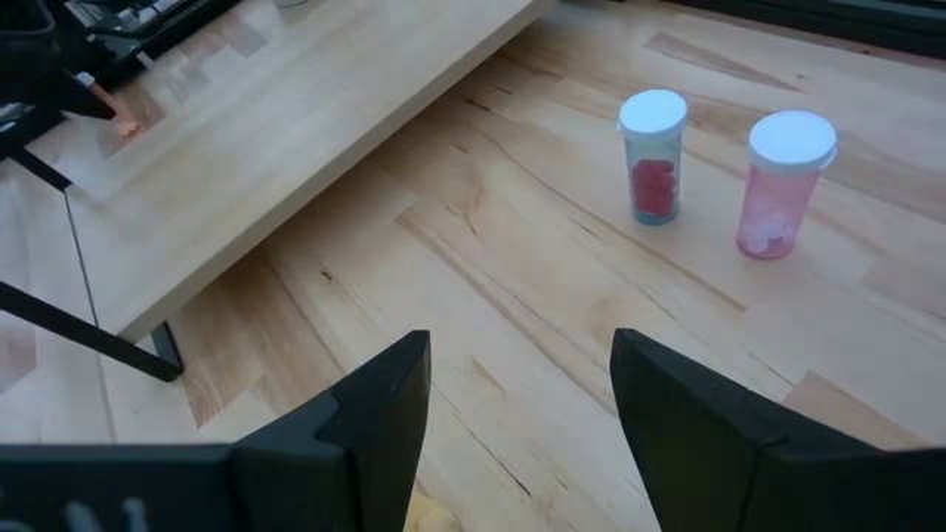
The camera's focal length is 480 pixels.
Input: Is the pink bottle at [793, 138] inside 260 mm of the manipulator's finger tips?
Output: yes
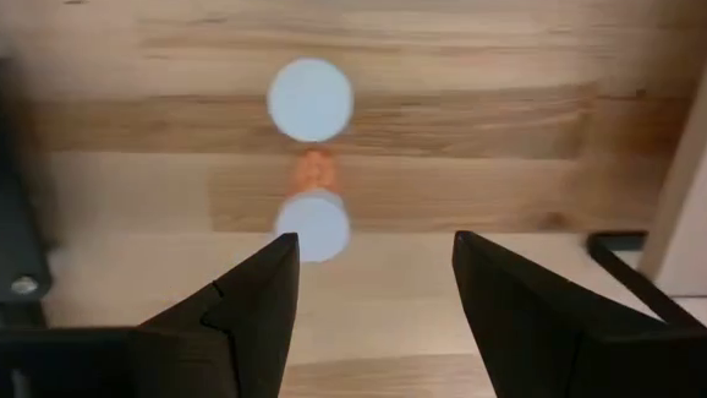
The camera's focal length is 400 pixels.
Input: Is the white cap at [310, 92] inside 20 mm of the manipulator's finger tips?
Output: no
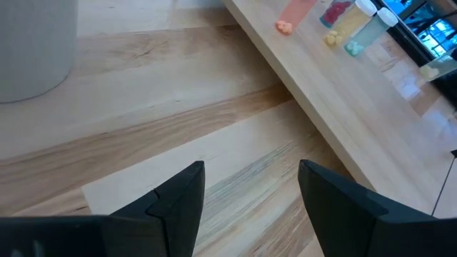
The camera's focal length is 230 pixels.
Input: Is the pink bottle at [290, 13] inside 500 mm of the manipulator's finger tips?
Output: yes
